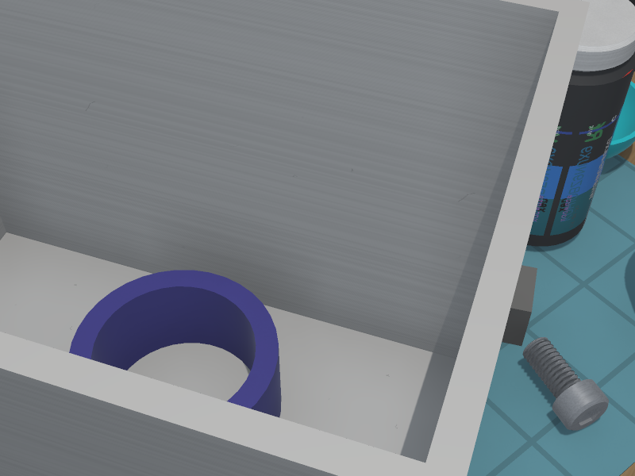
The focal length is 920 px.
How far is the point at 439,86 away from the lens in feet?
1.171

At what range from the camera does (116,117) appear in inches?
17.08

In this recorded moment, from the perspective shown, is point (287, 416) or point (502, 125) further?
point (287, 416)

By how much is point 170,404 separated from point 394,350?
0.929ft

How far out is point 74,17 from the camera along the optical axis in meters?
0.396

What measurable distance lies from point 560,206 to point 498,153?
14.8 cm

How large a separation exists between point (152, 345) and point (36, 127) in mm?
126

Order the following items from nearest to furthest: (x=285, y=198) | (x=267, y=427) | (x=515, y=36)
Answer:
(x=267, y=427), (x=515, y=36), (x=285, y=198)

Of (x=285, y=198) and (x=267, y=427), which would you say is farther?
(x=285, y=198)

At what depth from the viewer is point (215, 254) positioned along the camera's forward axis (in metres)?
0.486

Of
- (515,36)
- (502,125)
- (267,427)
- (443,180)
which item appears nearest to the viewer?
(267,427)

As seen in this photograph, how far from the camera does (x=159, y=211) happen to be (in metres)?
0.475

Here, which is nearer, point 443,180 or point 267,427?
point 267,427

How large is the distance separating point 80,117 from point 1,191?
9.8cm

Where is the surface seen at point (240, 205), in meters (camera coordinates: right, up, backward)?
(-0.038, 0.016, -0.450)

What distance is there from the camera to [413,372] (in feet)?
1.560

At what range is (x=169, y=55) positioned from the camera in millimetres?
393

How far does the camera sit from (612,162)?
58.5 cm

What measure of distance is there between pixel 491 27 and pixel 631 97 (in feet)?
0.960

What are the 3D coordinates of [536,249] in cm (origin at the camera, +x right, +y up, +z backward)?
(12.8, -0.7, -53.6)

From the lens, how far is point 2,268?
0.521 m

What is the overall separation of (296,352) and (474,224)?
0.428 ft

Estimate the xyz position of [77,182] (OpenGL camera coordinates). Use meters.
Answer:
(-0.126, 0.029, -0.481)
